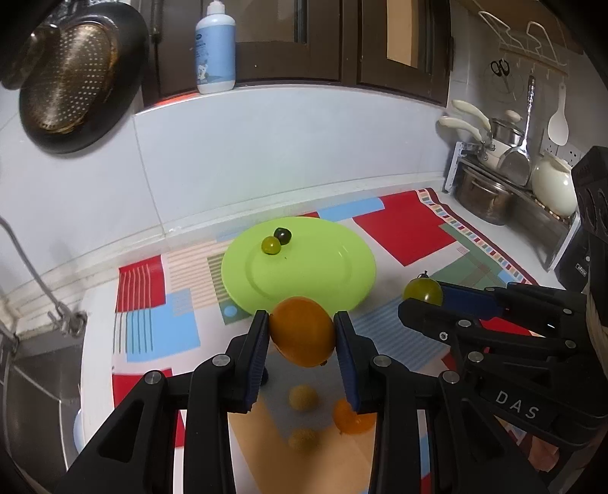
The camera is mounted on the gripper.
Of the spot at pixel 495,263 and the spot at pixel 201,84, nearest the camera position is the spot at pixel 201,84.
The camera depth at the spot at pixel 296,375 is 22 cm.
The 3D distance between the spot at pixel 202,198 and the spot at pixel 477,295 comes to 37 cm.
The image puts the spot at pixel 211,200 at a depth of 35 cm.
